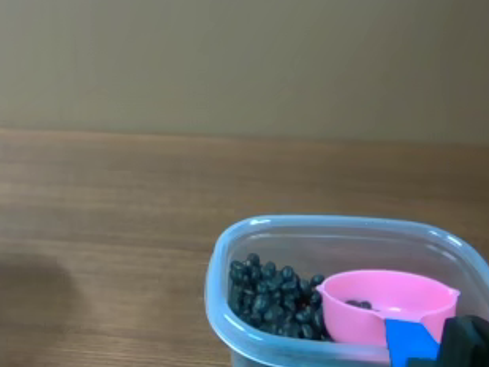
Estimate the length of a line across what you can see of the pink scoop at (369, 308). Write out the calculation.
Physical span ≈ 6.8 cm
Opposite edges: (323, 308), (454, 308)
Apparent span = 454 − 323 = 131 px
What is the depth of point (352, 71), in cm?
59.8
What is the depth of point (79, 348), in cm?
33.0
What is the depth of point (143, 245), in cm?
43.3
